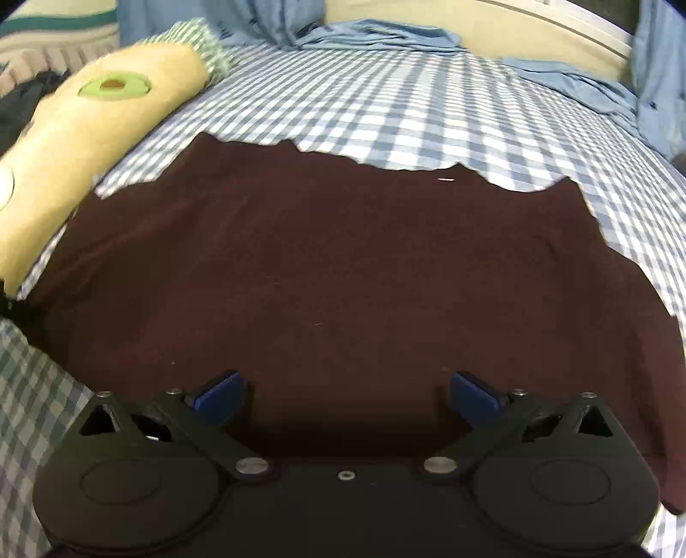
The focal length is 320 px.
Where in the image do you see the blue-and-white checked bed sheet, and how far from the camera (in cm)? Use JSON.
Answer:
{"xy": [386, 99], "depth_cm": 48.7}

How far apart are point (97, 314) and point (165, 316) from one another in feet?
0.259

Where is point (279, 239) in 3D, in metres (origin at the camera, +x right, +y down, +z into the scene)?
(-0.059, -0.050, 0.274)

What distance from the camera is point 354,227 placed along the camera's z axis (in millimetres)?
282

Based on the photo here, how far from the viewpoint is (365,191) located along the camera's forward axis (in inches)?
12.42

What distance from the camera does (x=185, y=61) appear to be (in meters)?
0.477

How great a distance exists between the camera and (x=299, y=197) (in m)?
0.313

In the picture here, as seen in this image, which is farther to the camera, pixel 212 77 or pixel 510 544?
pixel 212 77

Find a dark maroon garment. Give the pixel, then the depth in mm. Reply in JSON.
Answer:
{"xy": [325, 274], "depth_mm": 238}

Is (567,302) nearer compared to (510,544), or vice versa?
(510,544)

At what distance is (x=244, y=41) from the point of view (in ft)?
2.910

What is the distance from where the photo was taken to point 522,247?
0.269m

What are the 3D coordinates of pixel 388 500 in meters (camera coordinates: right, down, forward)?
(0.007, 0.035, 0.047)

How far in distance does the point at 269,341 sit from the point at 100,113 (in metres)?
0.506

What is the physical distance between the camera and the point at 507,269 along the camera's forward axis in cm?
25.3

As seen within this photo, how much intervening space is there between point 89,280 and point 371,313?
0.873 feet

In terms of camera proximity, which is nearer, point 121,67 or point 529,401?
point 529,401

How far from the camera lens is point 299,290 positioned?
229 millimetres

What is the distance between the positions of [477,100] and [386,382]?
59.8cm
